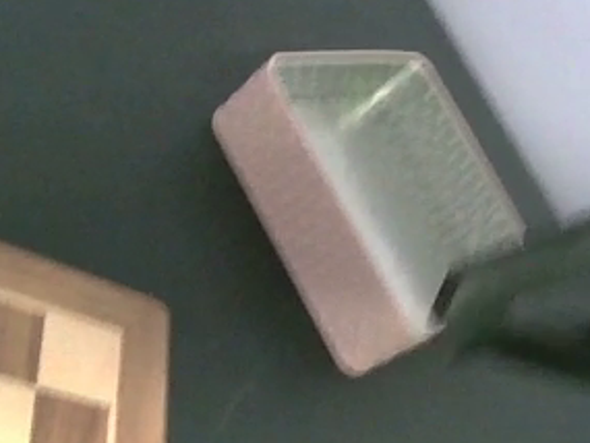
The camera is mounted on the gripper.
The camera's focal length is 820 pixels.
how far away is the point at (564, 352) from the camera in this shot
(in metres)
About 0.177 metres from the camera.
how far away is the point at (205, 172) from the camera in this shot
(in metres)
About 0.441 metres from the camera.
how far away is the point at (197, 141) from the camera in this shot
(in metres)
About 0.451 metres from the camera.
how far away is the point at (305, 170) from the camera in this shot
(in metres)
About 0.430 metres from the camera.
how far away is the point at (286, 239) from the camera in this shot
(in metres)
About 0.445 metres from the camera.
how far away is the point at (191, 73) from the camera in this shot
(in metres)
About 0.477 metres from the camera.
